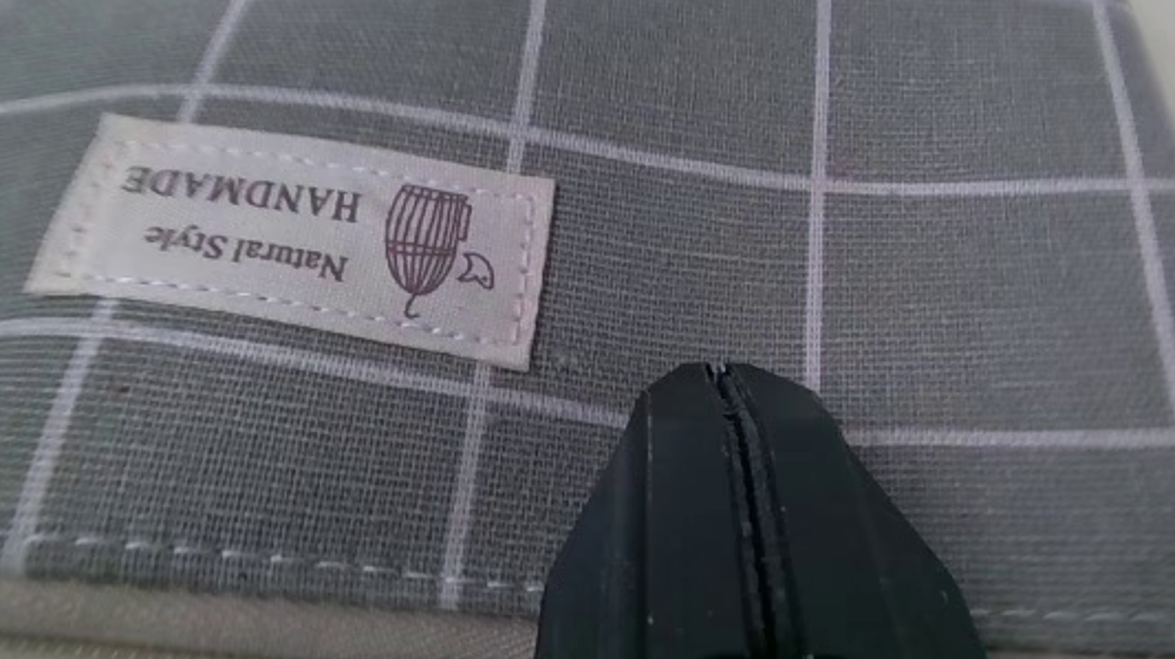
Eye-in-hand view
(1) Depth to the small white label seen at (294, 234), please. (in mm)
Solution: approx. 102 millimeters
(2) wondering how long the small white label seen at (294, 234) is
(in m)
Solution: approx. 0.059 meters
